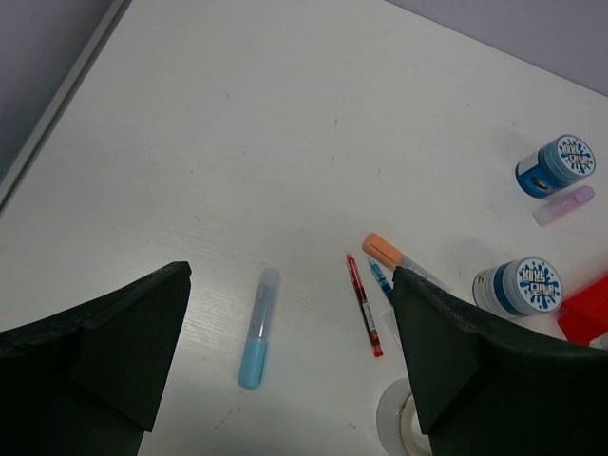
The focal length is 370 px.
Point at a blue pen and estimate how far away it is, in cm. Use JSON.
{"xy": [256, 346], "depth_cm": 36.0}
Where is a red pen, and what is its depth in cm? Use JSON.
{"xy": [353, 271], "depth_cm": 42.3}
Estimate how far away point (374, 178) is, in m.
0.48
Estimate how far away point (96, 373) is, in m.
0.08
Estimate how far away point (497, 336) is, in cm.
7.7
